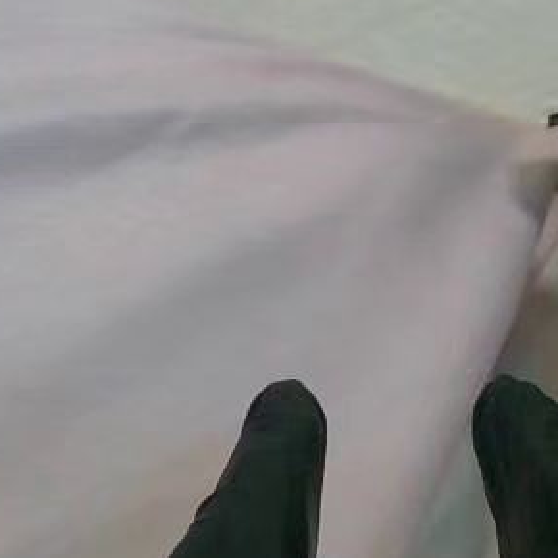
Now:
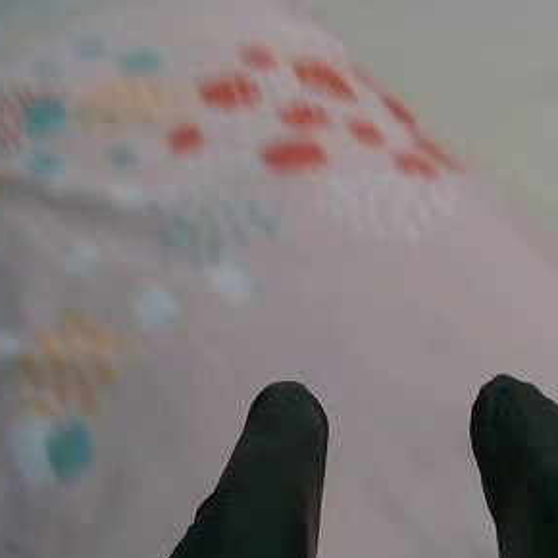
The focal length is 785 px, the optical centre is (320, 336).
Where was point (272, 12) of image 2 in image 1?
out of view
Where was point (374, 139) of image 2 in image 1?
out of view
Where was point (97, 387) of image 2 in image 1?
out of view
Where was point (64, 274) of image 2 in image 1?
out of view
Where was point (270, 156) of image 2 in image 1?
out of view
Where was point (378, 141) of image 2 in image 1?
out of view
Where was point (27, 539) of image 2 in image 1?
out of view
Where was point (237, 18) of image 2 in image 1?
out of view
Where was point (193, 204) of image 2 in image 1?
out of view
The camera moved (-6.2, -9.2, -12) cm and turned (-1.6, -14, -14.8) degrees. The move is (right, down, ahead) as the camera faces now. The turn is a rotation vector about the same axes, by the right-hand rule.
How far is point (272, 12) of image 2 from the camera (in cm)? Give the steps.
In image 1: out of view, so can't triangulate
Estimated depth ~ 53.7 cm
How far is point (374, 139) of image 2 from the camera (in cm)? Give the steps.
In image 1: out of view, so can't triangulate
Estimated depth ~ 40.2 cm
